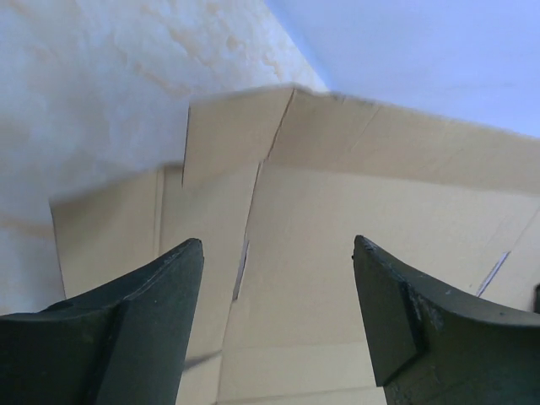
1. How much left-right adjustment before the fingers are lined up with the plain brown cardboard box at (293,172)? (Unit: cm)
right 1.1 centimetres
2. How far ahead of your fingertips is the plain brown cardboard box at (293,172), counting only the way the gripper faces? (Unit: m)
0.077 metres
